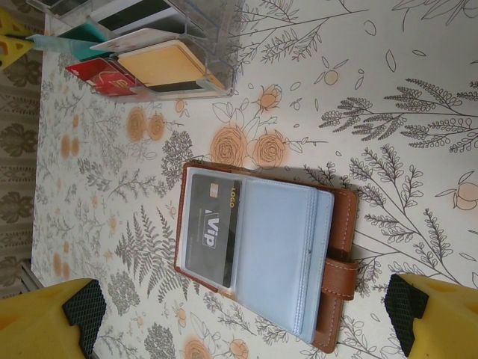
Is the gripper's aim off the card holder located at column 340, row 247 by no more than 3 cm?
nope
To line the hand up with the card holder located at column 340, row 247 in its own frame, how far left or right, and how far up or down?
5.8 cm right / 3.8 cm down
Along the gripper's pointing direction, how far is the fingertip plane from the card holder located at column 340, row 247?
~6.9 cm
